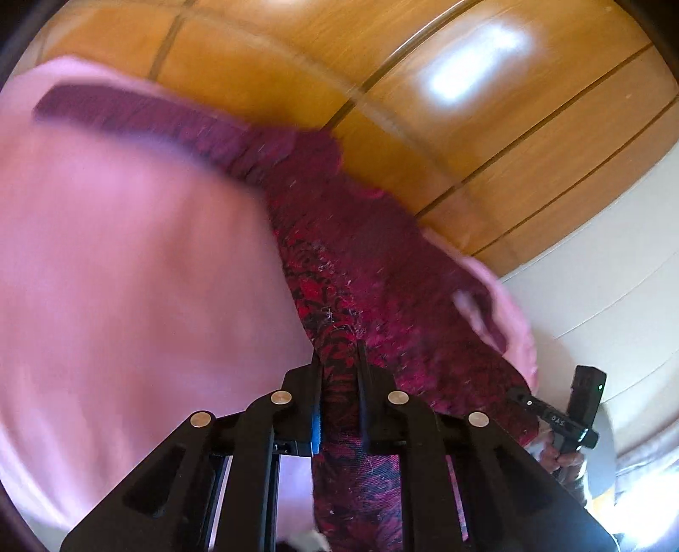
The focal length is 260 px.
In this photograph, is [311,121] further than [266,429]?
Yes

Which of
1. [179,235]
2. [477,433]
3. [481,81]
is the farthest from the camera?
[481,81]

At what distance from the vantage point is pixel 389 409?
0.239 feet

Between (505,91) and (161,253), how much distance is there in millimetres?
775

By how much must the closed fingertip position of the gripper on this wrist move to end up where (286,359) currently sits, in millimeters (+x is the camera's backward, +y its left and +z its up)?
(-74, 43, -27)

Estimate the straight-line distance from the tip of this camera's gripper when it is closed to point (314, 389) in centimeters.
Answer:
4.7

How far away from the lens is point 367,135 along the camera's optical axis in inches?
22.02

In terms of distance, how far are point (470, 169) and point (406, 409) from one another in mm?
784

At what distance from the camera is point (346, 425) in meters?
0.086

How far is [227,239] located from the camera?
228mm

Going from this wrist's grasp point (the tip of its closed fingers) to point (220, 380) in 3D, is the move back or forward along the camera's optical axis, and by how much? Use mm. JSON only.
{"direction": "forward", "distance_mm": 31}

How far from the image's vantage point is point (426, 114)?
51.5 centimetres

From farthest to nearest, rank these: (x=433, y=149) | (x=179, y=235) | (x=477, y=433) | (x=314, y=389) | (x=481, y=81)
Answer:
1. (x=433, y=149)
2. (x=481, y=81)
3. (x=179, y=235)
4. (x=314, y=389)
5. (x=477, y=433)

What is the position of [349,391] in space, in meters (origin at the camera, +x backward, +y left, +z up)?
(-0.094, -0.004, -0.041)

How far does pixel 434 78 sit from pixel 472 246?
71.6 centimetres

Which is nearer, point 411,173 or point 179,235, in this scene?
point 179,235

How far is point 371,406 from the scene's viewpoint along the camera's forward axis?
7.6 centimetres

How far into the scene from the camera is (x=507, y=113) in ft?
1.585

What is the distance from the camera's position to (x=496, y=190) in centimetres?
72.3

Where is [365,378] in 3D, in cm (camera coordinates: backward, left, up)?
(-9.1, -0.9, -3.5)

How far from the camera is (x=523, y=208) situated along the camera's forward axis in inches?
31.07

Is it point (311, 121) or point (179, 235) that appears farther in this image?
point (311, 121)

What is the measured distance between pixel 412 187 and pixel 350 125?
27.9 centimetres

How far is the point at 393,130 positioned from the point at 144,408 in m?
0.675

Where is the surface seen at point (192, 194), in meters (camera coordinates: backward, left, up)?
(-0.223, 0.148, 0.090)

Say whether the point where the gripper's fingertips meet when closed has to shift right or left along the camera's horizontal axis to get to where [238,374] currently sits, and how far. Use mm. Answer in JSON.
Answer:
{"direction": "left", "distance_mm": 73}

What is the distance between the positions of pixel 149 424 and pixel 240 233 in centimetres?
19.0
